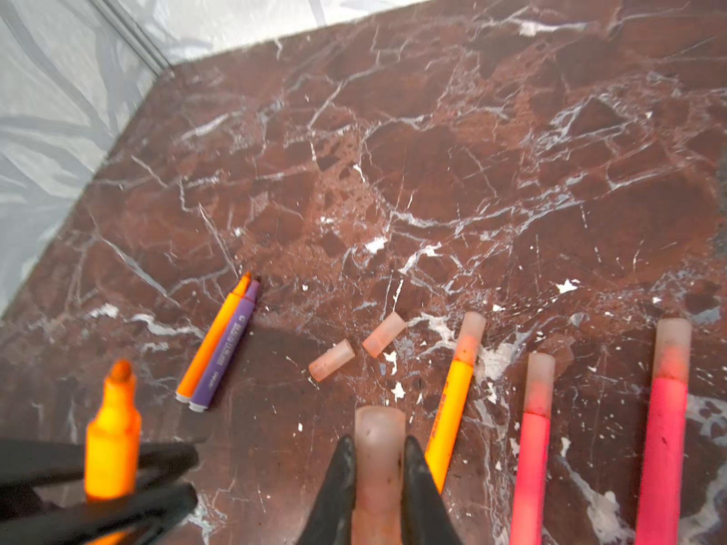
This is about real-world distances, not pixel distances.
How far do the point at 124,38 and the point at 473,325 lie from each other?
0.820 metres

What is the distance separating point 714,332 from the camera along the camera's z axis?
0.179 meters

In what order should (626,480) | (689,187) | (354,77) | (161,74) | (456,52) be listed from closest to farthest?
1. (626,480)
2. (689,187)
3. (456,52)
4. (354,77)
5. (161,74)

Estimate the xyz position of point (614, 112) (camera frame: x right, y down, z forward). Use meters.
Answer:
(0.220, -0.131, 0.262)

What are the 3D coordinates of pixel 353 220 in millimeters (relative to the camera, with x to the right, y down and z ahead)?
(-10, -48, 310)

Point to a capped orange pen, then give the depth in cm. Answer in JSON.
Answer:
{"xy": [456, 401], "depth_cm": 20.0}

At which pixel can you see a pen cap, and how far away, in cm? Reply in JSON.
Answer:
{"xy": [380, 453], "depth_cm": 8.6}

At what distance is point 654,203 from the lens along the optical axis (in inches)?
8.70

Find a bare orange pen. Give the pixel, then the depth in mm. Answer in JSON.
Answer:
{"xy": [213, 342], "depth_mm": 290}

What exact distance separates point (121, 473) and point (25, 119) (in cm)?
67.3

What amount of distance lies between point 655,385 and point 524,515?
10.3 centimetres

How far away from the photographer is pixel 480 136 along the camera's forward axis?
0.986 ft

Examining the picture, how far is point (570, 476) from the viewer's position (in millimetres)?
175

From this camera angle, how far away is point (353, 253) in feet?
0.964

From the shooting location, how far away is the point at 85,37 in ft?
1.880

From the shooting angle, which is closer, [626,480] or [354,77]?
[626,480]

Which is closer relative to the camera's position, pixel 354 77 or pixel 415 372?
pixel 415 372

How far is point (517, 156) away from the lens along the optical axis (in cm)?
27.7

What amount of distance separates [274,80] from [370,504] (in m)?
0.531

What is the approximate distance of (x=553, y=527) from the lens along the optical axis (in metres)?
0.168
